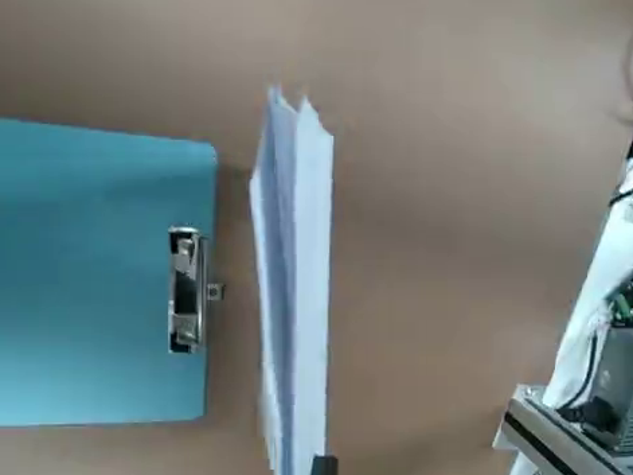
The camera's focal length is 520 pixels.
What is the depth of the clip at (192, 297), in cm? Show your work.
Real size ~ 9.8 cm
Endpoints: (192, 353), (194, 229)
Size in pixels = sqrt((194 - 192)**2 + (353 - 229)**2) = 124 px
Depth = focal length * real size / size in pixels = 520 * 9.8 / 124 = 41.1 cm
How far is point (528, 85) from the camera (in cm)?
42.5
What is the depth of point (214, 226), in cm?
39.0
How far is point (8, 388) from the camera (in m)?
0.383
